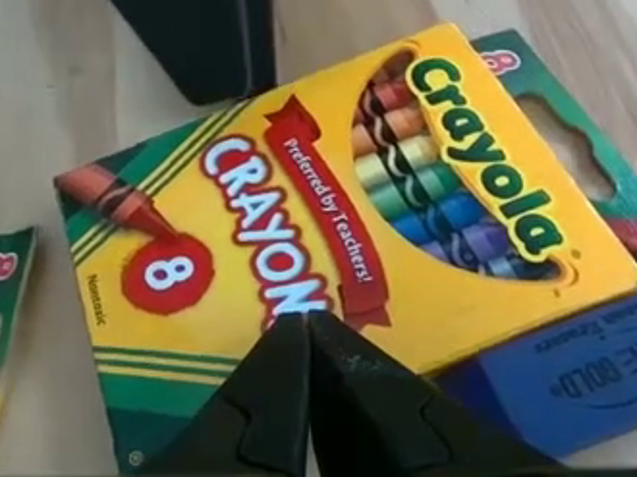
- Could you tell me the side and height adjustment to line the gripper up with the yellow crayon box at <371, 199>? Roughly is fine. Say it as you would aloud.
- right: twelve millimetres and up: twenty-one millimetres
